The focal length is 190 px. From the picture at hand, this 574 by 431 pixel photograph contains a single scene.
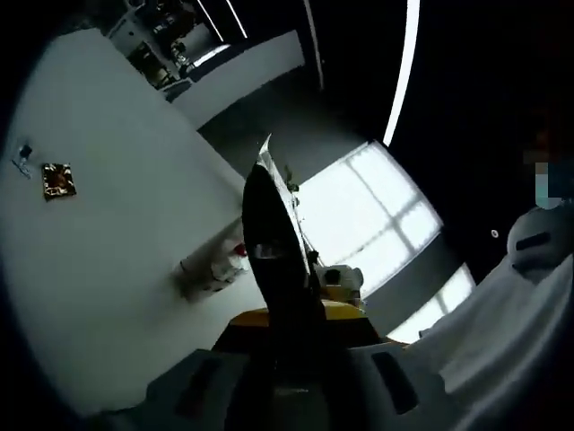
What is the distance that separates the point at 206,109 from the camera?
2404mm

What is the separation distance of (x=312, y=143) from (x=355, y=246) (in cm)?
167.6

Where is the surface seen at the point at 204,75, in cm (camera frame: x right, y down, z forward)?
(-121.5, -194.8, 191.5)

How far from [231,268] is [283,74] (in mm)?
3771

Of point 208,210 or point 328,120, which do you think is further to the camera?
point 328,120

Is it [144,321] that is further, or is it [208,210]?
[208,210]

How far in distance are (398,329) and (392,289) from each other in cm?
62.2

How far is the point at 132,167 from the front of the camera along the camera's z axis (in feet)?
0.997

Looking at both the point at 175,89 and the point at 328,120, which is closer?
the point at 175,89

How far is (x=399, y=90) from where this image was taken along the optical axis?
4.740 feet

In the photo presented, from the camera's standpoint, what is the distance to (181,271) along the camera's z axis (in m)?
0.275

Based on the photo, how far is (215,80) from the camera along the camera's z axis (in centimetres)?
206.5

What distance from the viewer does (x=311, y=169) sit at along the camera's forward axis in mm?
2731

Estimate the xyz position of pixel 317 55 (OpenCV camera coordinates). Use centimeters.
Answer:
(43.8, -259.9, 224.9)

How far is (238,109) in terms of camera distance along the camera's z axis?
307.3 centimetres

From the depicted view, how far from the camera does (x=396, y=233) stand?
2.335 meters

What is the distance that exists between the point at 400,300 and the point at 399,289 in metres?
0.155
